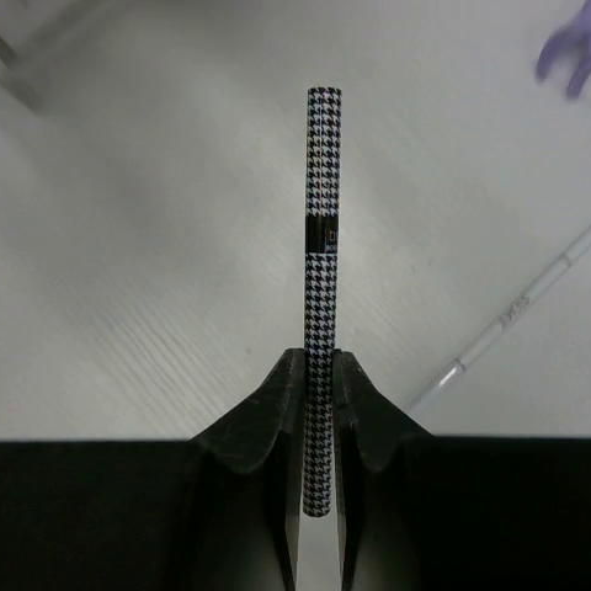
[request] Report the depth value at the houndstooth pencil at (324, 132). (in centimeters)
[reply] 13.1 centimeters
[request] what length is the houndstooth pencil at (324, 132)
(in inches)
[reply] 4.8 inches
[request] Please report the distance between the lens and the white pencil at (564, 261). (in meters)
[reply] 0.253 meters
